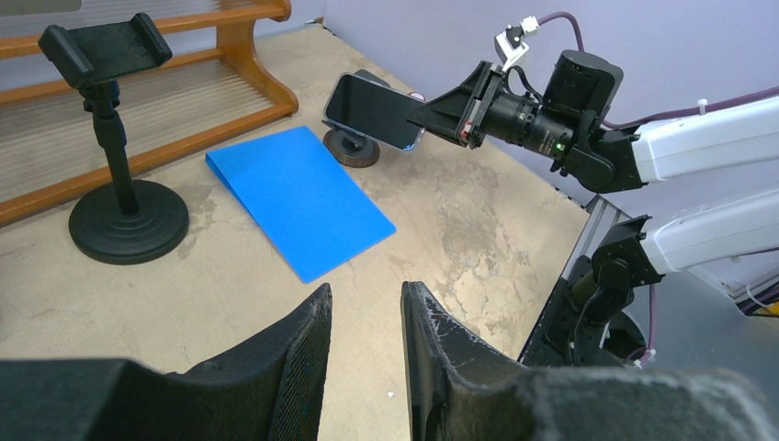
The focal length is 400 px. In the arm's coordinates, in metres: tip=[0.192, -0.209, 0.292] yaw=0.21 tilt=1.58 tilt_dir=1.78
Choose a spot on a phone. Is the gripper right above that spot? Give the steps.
Phone: at (366, 107)
Where the gripper would land: below the picture
Gap right in the picture ~ 0.019 m
Gap up in the picture ~ 0.413 m
Picture right, in the arm's axes = (cos(yaw), sin(yaw)) = (cos(0.21), sin(0.21)) = (0.978, 0.208)
Picture up, in the arm's axes = (-sin(yaw), cos(yaw)) = (-0.208, 0.978)
Move = gap right * picture right + gap up * picture up = 0.019 * (0.978, 0.208) + 0.413 * (-0.208, 0.978) = (-0.067, 0.408) m
New position = tip + move = (0.192, -0.209) + (-0.067, 0.408) = (0.125, 0.199) m
Distance to move = sqrt((-0.067)**2 + 0.408**2) = 0.413 m
Lined up (within 0.02 m)? 0.413 >= 0.02, so no
